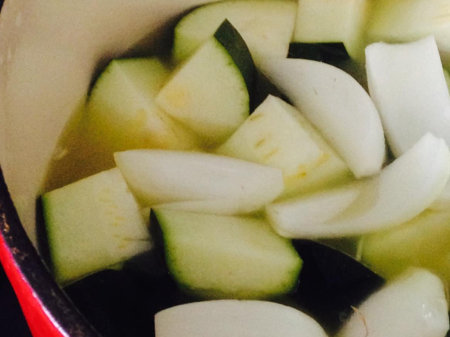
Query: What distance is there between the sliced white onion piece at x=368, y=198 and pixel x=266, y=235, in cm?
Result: ~4.8cm
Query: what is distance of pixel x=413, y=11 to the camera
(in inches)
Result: I'd say 20.6in.
